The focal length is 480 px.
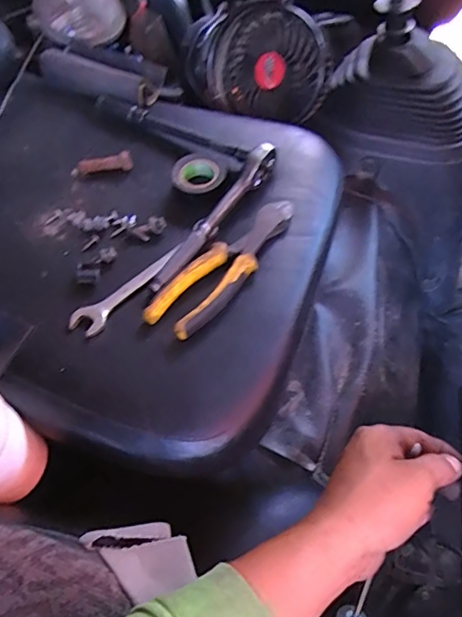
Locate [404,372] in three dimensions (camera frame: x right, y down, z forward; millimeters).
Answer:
(199, 73, 552)

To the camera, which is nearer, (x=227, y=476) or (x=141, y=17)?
(x=227, y=476)

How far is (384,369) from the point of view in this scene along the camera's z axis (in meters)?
0.525

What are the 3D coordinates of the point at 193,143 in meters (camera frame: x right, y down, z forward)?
(-0.040, -0.175, 0.510)

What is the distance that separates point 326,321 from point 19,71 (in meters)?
0.494

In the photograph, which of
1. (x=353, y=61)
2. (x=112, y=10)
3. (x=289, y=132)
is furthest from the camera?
(x=112, y=10)

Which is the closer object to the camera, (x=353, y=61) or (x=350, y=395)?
(x=350, y=395)

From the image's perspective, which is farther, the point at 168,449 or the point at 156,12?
the point at 156,12

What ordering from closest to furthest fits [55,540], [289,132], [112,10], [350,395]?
1. [55,540]
2. [350,395]
3. [289,132]
4. [112,10]

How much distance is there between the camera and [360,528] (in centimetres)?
30.9

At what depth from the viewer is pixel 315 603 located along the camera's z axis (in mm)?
300

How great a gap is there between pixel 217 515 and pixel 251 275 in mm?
213

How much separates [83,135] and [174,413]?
1.092ft

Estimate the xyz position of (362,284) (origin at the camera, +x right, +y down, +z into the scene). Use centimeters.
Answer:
(15.1, -2.7, 55.1)

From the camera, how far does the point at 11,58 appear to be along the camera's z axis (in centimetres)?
59.0

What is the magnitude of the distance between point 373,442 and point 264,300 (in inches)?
5.91

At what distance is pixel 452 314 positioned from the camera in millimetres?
771

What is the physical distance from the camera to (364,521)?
12.20 inches

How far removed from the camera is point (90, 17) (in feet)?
2.142

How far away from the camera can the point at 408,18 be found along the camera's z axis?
1.727 ft

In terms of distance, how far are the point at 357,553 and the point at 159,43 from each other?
0.669 metres

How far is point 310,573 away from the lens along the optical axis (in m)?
0.299

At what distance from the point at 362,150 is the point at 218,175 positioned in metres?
0.244
